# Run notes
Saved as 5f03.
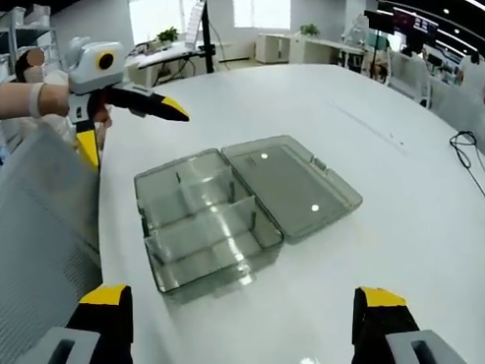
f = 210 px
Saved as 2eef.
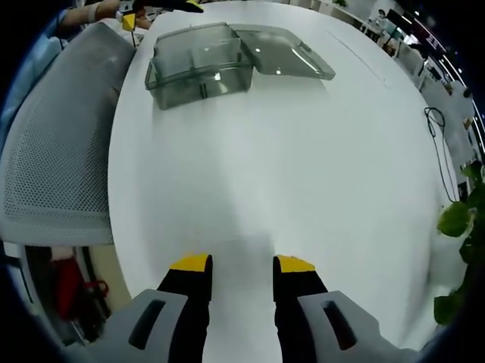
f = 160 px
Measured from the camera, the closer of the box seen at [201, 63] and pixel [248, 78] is pixel [248, 78].
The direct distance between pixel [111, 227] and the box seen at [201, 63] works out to 25 cm.
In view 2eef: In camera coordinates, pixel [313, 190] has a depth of 14 cm.
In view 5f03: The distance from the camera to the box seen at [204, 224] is 19 cm.
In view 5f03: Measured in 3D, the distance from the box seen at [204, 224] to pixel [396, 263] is 22 cm.
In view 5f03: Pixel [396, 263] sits 18 cm from the camera.
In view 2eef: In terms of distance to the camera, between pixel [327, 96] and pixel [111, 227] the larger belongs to pixel [327, 96].
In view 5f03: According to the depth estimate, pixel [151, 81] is 198 cm from the camera.
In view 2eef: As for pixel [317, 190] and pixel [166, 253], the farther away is pixel [317, 190].
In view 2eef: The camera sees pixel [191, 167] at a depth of 14 cm.
